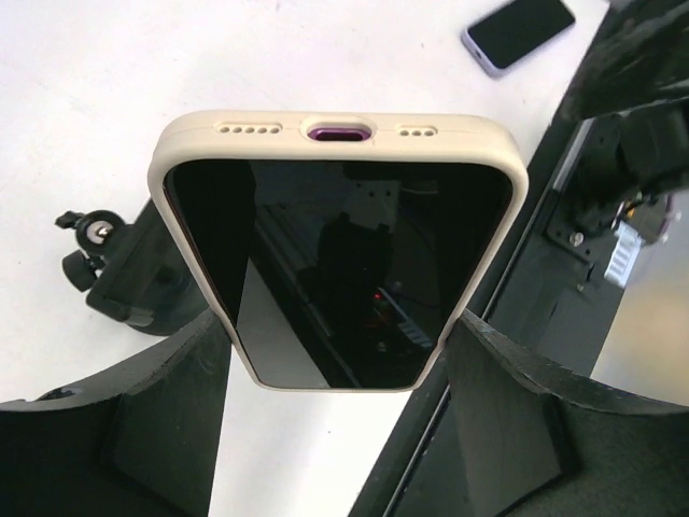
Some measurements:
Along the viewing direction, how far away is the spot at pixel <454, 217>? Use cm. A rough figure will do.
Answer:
Approximately 9 centimeters.
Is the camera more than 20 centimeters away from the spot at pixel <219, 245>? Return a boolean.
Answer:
False
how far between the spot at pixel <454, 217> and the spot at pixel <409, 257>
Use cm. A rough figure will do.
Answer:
Approximately 2 centimeters.
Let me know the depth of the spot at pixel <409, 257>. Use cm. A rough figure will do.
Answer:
Approximately 10 centimeters.
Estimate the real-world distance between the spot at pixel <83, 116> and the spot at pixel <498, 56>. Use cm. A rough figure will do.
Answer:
Approximately 47 centimeters.
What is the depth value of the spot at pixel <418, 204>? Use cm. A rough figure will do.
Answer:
Approximately 9 centimeters.
